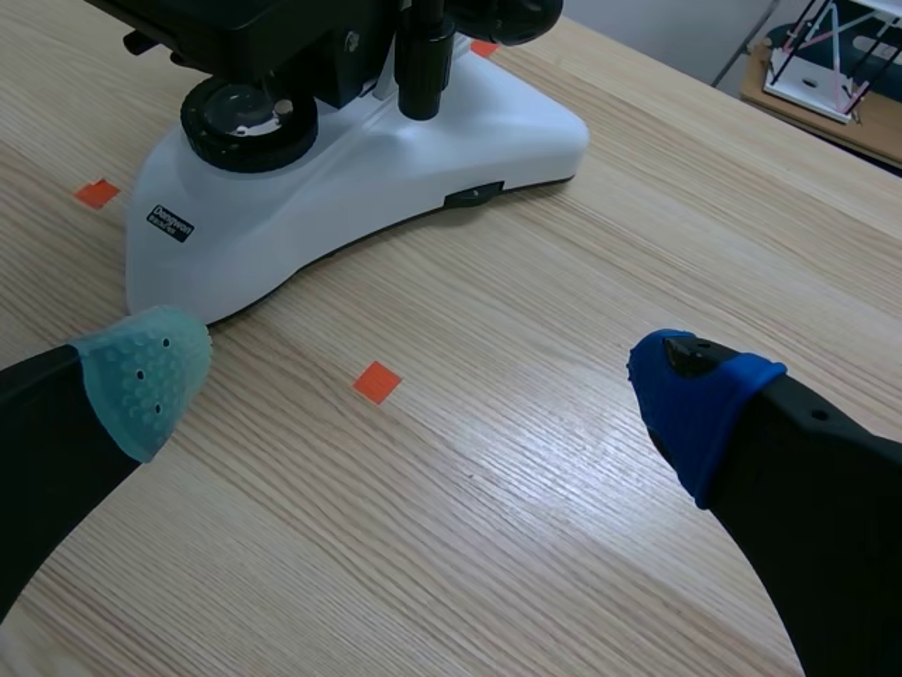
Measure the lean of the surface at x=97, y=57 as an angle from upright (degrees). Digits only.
90
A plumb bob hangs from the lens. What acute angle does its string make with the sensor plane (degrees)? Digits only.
61
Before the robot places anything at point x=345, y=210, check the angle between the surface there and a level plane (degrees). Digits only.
87
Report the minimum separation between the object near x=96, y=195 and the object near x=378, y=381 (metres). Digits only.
0.19
